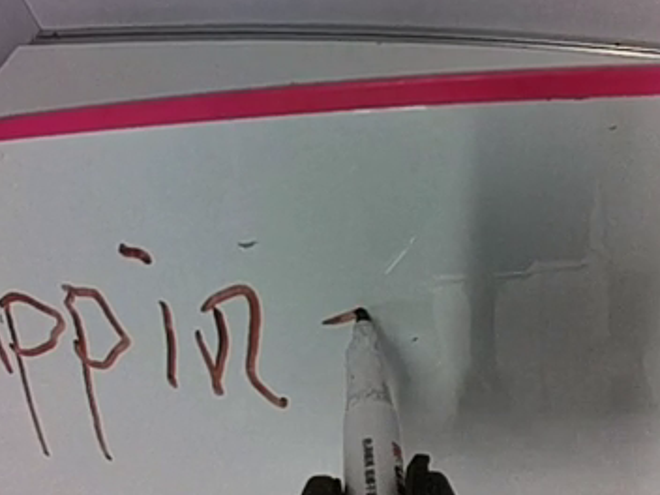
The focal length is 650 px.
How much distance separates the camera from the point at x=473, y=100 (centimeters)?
12.3 centimeters
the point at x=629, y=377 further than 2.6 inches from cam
Yes
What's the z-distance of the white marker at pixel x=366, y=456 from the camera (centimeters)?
9.9 centimeters
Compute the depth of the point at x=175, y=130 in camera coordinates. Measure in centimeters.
14.1 centimeters
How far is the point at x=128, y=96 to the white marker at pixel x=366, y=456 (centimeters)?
57.0 centimeters
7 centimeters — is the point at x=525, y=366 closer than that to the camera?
No
